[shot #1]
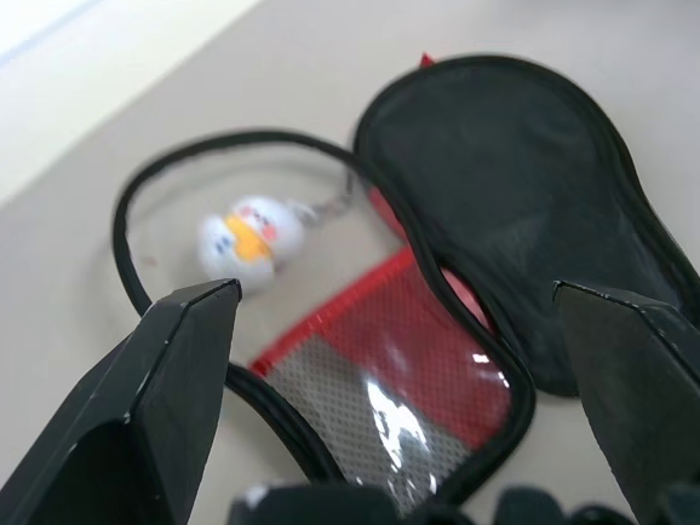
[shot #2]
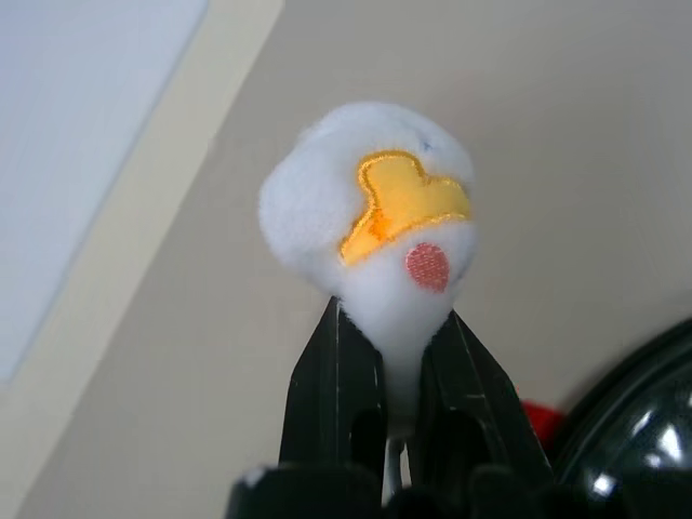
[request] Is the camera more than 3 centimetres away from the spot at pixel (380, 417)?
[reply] yes
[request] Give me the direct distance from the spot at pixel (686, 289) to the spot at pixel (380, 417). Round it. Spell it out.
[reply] ten centimetres
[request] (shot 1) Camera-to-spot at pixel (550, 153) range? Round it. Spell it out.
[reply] thirty-one centimetres
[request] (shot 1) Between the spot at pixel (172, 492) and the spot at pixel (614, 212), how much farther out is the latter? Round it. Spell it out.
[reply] twenty-two centimetres
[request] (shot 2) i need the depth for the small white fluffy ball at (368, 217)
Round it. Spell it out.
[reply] seven centimetres
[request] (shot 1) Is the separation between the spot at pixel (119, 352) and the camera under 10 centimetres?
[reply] yes
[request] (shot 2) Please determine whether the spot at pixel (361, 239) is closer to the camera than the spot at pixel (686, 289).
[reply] yes
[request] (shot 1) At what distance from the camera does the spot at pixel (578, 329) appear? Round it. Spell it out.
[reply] nine centimetres
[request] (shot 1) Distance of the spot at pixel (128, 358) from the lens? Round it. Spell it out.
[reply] seven centimetres
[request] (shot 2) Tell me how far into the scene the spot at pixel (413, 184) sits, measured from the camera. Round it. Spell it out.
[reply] seven centimetres
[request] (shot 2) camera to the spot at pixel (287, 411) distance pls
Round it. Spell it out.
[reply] six centimetres
